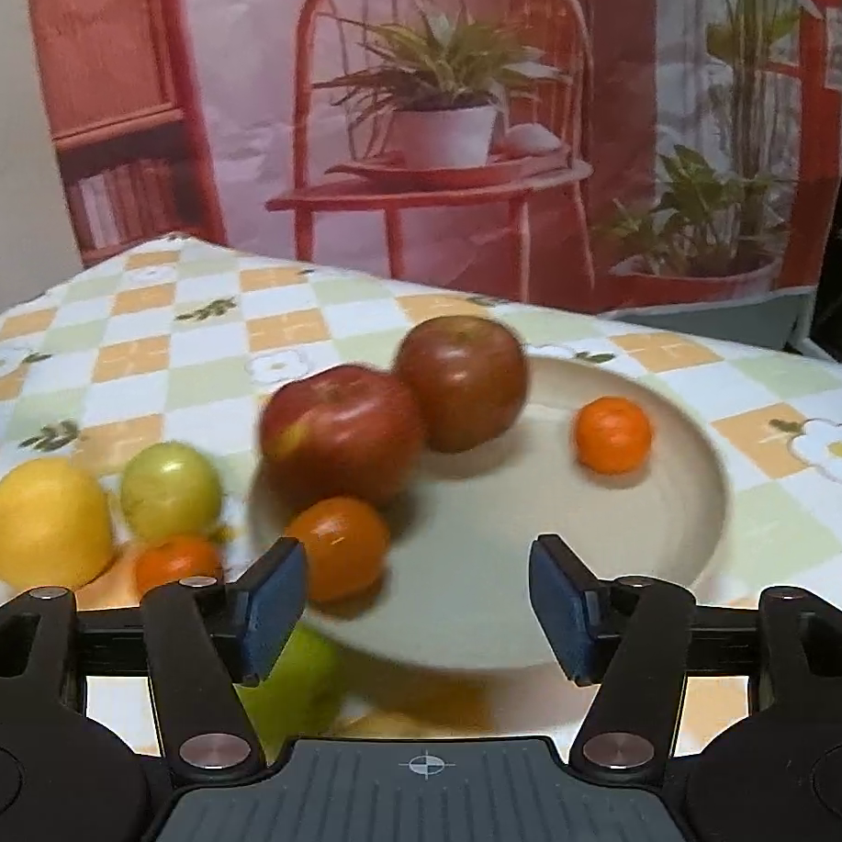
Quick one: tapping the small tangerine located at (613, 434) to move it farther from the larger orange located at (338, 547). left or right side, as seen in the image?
left
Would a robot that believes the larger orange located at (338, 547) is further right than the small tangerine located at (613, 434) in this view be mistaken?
yes
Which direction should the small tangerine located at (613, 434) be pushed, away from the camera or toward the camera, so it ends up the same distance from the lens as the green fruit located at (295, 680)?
toward the camera
